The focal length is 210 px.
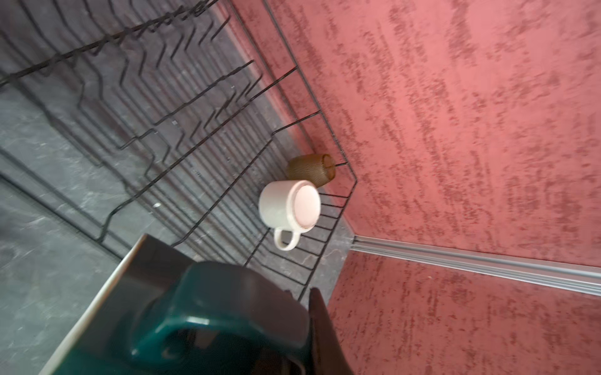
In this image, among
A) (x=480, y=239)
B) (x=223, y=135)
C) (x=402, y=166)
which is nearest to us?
(x=223, y=135)

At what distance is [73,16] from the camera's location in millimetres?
248

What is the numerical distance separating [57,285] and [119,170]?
0.131m

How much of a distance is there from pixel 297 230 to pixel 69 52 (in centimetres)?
35.4

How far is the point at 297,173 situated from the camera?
1.369ft

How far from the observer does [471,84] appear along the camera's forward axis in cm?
27.8

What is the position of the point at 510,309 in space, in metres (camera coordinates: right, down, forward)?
(0.415, 0.232, 0.409)

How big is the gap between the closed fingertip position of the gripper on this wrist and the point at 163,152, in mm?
295

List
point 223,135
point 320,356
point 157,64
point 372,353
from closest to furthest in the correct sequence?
point 320,356 → point 157,64 → point 223,135 → point 372,353

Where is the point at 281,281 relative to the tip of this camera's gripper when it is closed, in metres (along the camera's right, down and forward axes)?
(-0.030, 0.144, 0.349)

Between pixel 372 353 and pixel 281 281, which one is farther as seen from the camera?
pixel 372 353

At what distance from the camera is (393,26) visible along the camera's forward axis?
0.915ft

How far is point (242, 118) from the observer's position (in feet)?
1.296

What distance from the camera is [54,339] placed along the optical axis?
226mm

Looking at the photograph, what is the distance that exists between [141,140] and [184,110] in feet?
0.246

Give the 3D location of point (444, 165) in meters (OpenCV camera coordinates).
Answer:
(0.261, -0.028, 0.375)

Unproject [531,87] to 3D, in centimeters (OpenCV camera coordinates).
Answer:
(28.0, -10.6, 25.2)

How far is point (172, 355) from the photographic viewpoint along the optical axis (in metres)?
0.063

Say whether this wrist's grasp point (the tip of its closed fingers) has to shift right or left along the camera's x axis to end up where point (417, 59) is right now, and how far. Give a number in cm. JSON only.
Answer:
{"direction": "right", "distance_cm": 16.7}

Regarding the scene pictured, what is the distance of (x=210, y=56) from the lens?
0.357 meters

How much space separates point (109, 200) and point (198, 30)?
27.7cm

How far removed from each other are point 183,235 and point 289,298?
0.993ft

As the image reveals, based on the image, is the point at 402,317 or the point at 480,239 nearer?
the point at 480,239

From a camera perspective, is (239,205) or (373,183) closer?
(239,205)

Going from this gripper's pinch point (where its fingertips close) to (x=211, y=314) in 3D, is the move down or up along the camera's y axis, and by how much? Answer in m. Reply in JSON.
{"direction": "up", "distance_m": 0.022}

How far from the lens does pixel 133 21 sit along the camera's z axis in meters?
0.288

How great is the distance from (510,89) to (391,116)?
0.471ft
